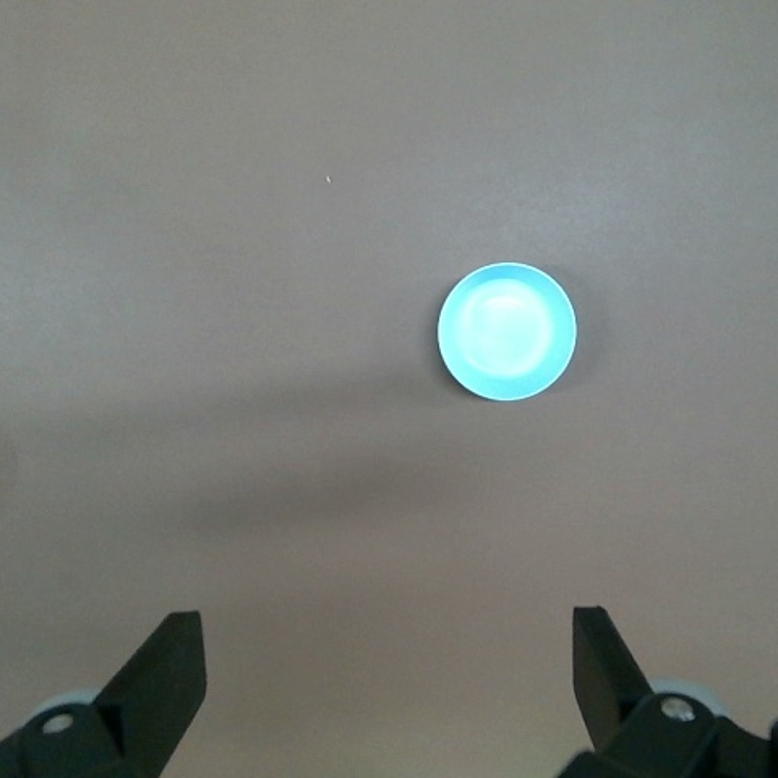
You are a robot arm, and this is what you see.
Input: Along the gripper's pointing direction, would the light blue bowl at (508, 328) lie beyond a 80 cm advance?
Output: no
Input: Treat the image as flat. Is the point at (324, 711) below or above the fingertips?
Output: below
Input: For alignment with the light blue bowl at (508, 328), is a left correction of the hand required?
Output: no
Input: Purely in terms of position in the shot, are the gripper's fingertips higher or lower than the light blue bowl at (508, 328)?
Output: lower
